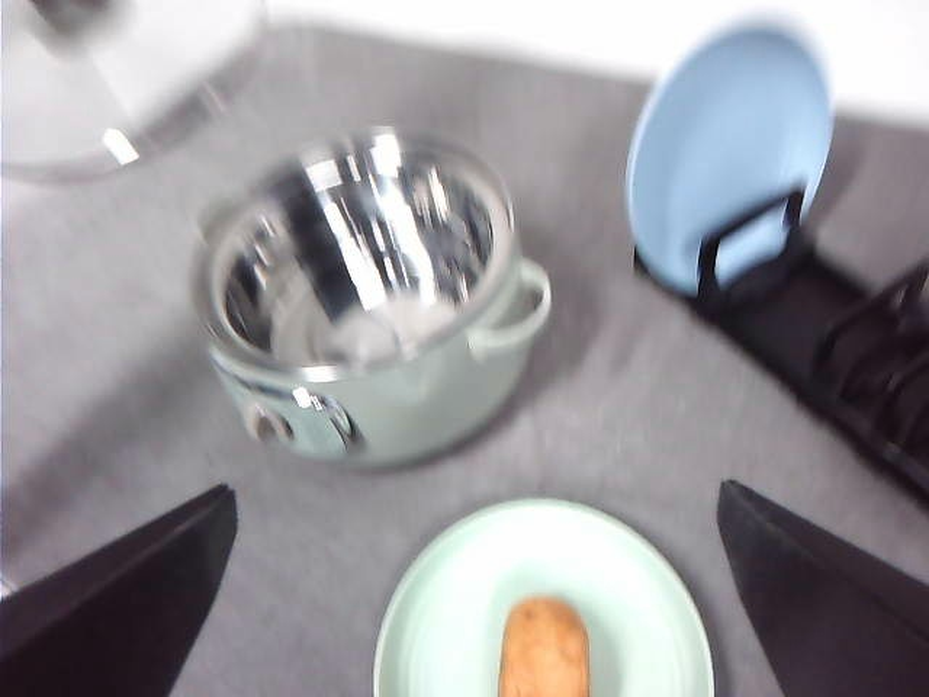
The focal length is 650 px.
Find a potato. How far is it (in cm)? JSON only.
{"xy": [545, 645], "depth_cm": 37.5}
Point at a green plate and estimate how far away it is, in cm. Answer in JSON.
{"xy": [437, 626], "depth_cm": 42.7}
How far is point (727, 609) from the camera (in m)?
0.418
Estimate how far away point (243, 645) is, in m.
0.447
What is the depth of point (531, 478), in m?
0.492
